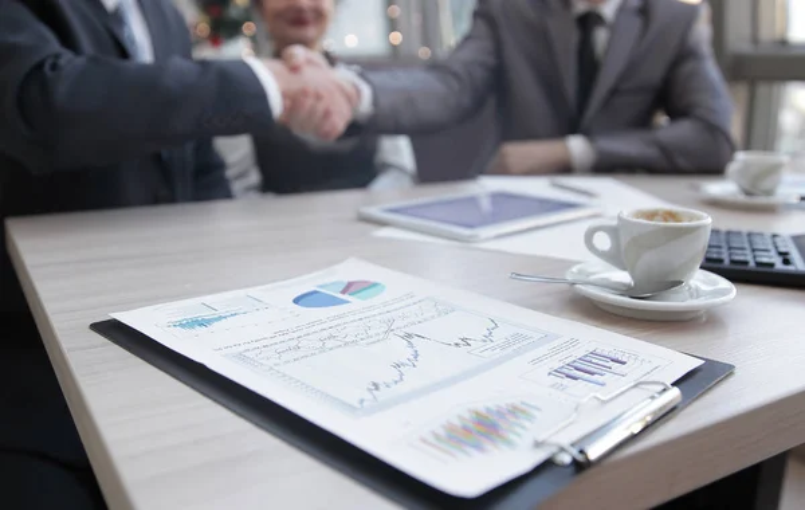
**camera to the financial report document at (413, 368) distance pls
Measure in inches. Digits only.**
27.0

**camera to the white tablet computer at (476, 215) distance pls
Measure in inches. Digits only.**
44.9

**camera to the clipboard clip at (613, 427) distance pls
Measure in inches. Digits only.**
24.5

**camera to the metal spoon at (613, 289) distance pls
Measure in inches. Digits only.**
33.2

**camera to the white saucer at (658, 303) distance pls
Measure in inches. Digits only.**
31.0

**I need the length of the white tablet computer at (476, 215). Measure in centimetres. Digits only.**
25.5

